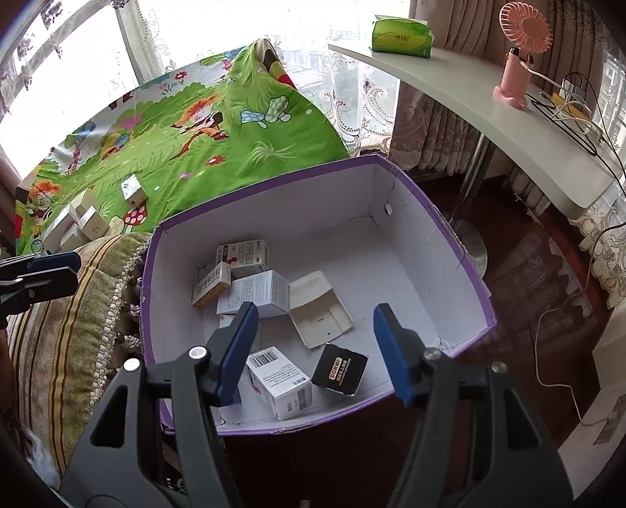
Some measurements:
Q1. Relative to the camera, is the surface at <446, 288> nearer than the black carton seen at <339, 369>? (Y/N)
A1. N

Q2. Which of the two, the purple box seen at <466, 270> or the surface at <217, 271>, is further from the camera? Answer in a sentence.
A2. Checking the purple box seen at <466, 270> against the surface at <217, 271>, the farther from the camera turns out to be the surface at <217, 271>.

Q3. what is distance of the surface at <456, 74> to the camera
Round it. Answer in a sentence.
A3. The distance from the camera to the surface at <456, 74> is 0.29 m.

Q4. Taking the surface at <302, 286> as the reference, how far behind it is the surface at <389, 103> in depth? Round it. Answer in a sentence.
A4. Depth-wise, the surface at <389, 103> exceeds the surface at <302, 286> by 0.54 m.

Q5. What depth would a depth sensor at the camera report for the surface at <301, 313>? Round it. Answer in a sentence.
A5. From where the picture was taken, the surface at <301, 313> is about 0.28 m away.

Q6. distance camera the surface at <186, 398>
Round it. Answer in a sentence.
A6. The surface at <186, 398> has a depth from the camera of 0.05 m.

